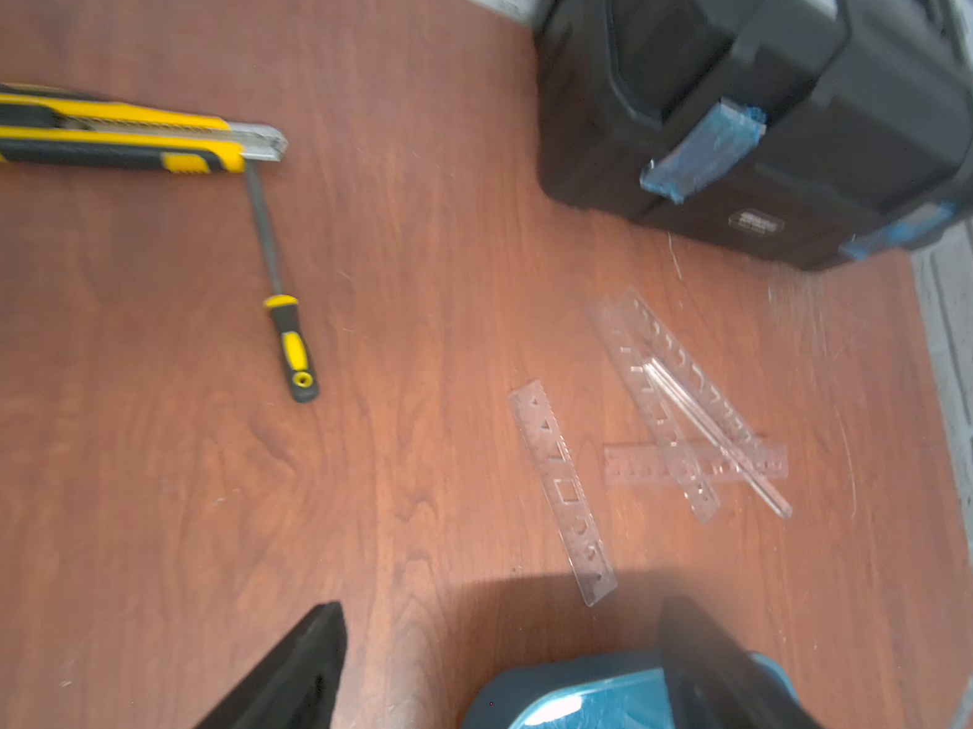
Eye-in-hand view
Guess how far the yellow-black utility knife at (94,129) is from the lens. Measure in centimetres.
About 22.9 centimetres from the camera.
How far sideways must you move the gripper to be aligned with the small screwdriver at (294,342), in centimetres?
Best guess: 12.6 centimetres to the left.
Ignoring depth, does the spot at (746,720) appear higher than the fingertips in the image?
No.
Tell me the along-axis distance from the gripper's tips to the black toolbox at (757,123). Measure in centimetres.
That'd be 25.5 centimetres.
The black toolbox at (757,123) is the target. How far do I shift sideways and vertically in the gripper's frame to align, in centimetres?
The in-plane displacement from the gripper axis to the black toolbox at (757,123) amounts to 16.7 centimetres to the right and 10.1 centimetres up.
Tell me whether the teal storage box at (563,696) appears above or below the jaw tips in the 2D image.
The teal storage box at (563,696) appears below the jaw tips in the 2D image.
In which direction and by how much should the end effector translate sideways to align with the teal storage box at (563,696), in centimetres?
Around 3.2 centimetres to the right.
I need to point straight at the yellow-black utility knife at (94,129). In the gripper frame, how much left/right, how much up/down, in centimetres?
It's 22.7 centimetres to the left and 9.7 centimetres up.
